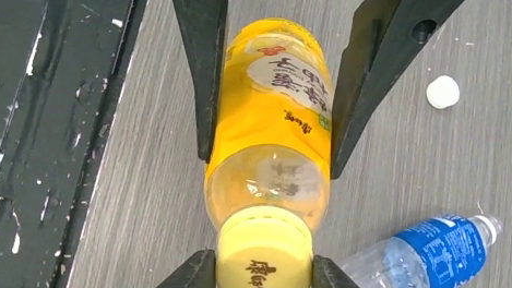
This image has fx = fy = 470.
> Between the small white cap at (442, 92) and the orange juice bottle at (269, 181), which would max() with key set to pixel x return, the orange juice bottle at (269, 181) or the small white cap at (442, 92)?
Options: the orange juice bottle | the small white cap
the small white cap
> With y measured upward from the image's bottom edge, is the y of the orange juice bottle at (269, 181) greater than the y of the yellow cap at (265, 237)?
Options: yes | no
yes
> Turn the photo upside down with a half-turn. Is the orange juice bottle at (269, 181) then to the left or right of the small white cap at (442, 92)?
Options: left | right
right
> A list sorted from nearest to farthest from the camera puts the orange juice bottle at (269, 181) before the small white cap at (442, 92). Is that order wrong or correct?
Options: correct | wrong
correct
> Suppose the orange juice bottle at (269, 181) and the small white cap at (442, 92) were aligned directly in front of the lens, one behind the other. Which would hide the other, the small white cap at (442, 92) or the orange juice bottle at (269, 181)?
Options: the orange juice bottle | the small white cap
the orange juice bottle
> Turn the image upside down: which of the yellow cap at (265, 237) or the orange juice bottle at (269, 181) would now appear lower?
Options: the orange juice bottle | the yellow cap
the orange juice bottle
